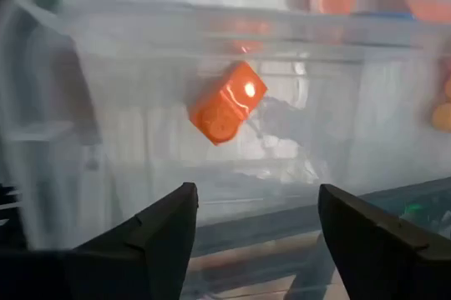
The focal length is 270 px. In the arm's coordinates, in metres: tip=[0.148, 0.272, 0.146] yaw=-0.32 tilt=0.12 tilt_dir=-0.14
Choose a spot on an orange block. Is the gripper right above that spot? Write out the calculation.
Orange block: pixel (220, 112)
Going straight down, the gripper lands at: (234, 132)
Error right in the picture ≈ -0.010 m
Error up in the picture ≈ 0.015 m
Picture right, in the arm's axes = (cos(yaw), sin(yaw)) = (cos(-0.32), sin(-0.32)) = (0.949, -0.315)
Picture up, in the arm's axes = (-sin(yaw), cos(yaw)) = (0.315, 0.949)
Move = error right · picture right + error up · picture up = -0.010 · (0.949, -0.315) + 0.015 · (0.315, 0.949) = (-0.005, 0.017) m
Target = tip + move = (0.148, 0.272) + (-0.005, 0.017) = (0.143, 0.289) m
Distance to move = √((-0.005)² + 0.017²) = 0.018 m
Lined up (within 0.02 m)? 0.018 < 0.02, so yes
